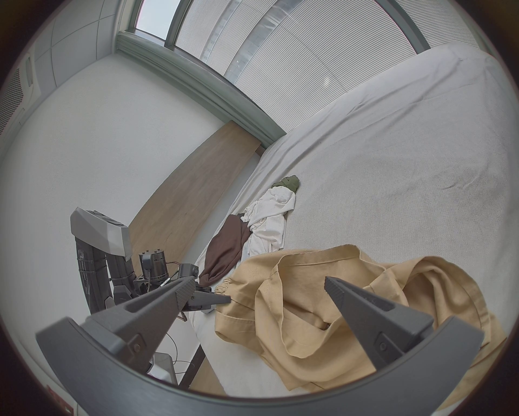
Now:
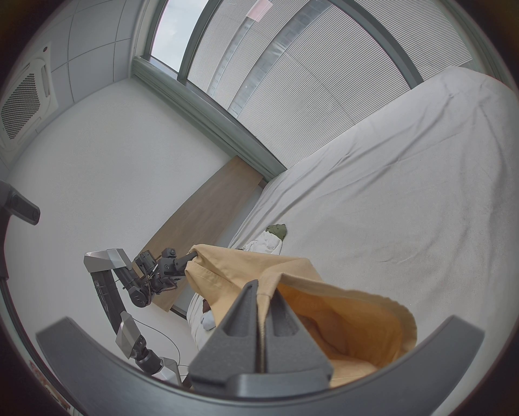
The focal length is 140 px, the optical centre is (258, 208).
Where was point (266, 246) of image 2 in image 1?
[275, 200]
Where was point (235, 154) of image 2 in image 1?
[230, 119]
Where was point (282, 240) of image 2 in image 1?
[295, 192]
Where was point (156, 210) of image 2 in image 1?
[143, 180]
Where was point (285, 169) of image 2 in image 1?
[285, 133]
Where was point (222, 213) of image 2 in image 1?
[217, 180]
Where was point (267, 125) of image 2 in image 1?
[265, 85]
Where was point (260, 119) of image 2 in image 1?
[257, 79]
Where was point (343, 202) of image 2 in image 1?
[370, 140]
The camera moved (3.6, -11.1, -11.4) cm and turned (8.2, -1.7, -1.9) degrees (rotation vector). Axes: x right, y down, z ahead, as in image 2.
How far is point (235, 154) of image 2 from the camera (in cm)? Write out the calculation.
In image 1: (230, 119)
Lens distortion: too large to triangulate
Estimated depth: about 147.0 cm
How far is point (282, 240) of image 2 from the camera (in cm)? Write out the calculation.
In image 1: (295, 192)
Lens distortion: small
With the camera's turn undone = (295, 192) rotated by (-8.2, 1.7, 1.9) degrees = (299, 213)
Shift in y = 213 - 240 = -27 px
Pixels from centre = 213 - 208 = 5 px
Depth = (focal length * move down - pixels from centre * move ahead) / shift = (140 * (-11.1) - 5 * (-11.4)) / (-27) = (-1554 - (-57)) / (-27) = -1497 / (-27) = 55.4 cm
